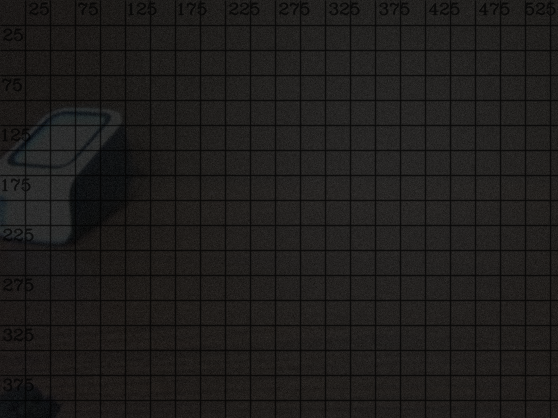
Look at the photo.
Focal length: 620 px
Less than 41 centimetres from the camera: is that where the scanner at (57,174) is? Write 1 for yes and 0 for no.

0

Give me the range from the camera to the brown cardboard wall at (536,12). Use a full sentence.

The estimated depth of the brown cardboard wall at (536,12) from the camera is 52.6 centimetres.

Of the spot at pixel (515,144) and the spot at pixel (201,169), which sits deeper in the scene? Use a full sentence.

Comparing how far the spot at pixel (515,144) and the spot at pixel (201,169) are from the camera, the farther is the spot at pixel (201,169).

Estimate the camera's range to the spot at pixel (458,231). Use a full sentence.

The picture puts the spot at pixel (458,231) at a depth of 51.8 centimetres.

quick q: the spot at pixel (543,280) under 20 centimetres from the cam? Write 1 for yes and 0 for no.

0

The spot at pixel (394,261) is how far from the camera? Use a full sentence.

The spot at pixel (394,261) has a depth from the camera of 48.9 centimetres.

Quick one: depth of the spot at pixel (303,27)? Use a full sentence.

The camera is separated from the spot at pixel (303,27) by 59.0 centimetres.

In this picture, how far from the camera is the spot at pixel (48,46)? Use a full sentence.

The estimated depth of the spot at pixel (48,46) from the camera is 67.2 centimetres.

